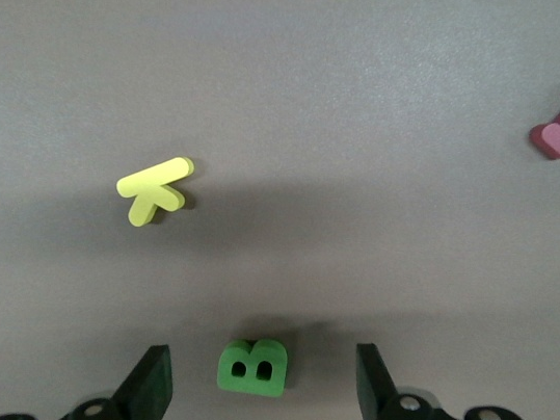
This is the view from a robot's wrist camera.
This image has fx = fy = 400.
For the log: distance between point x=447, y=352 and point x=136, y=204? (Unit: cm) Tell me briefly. Somewhere around 15.4 centimeters.
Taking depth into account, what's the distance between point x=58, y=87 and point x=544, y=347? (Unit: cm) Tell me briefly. I get 24.5 centimeters.
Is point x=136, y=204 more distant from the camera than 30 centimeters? No.
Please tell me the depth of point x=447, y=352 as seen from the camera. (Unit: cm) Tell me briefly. It's about 18.0 centimeters away.
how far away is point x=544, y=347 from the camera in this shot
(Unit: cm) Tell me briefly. Roughly 17.6 centimeters from the viewpoint.
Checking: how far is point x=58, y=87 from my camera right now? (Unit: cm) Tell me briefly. Its depth is about 17.7 centimeters.
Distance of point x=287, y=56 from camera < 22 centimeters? Yes.
